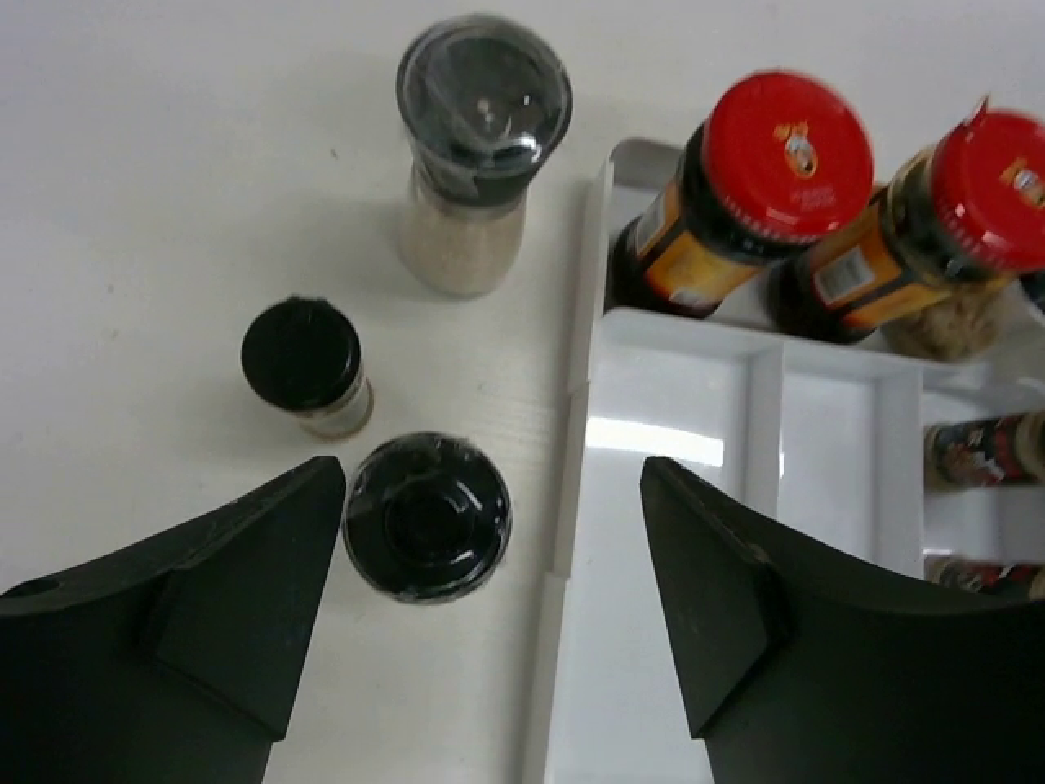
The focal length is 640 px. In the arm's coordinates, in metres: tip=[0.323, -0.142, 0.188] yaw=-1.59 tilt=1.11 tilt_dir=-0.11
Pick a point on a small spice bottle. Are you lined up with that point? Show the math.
Small spice bottle: at (299, 351)
Spot straight below the gripper: (464, 491)
Error right in the image ≈ -0.056 m
Error up in the image ≈ 0.048 m
Image right, in the arm's axes = (cos(yaw), sin(yaw)) = (cos(-1.59), sin(-1.59)) = (-0.019, -1.000)
Image up, in the arm's axes = (-sin(yaw), cos(yaw)) = (1.000, -0.019)
Move = error right × image right + error up × image up = -0.056 × (-0.019, -1.000) + 0.048 × (1.000, -0.019) = (0.049, 0.055) m
Target = tip + move = (0.323, -0.142) + (0.049, 0.055) = (0.372, -0.087) m
Length of the move = √(0.049² + 0.055²) = 0.074 m
Lined up (within 0.02 m)? 0.074 ≥ 0.02, so no
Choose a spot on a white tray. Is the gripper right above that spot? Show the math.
White tray: at (804, 428)
Spot straight below the gripper: (464, 491)
Error right in the image ≈ 0.202 m
Error up in the image ≈ 0.046 m
Image right, in the arm's axes = (cos(yaw), sin(yaw)) = (cos(-1.59), sin(-1.59)) = (-0.019, -1.000)
Image up, in the arm's axes = (-sin(yaw), cos(yaw)) = (1.000, -0.019)
Move = error right × image right + error up × image up = 0.202 × (-0.019, -1.000) + 0.046 × (1.000, -0.019) = (0.042, -0.203) m
Target = tip + move = (0.323, -0.142) + (0.042, -0.203) = (0.365, -0.345) m
Length of the move = √(0.042² + (-0.203)²) = 0.207 m
Lined up (within 0.02 m)? 0.207 ≥ 0.02, so no
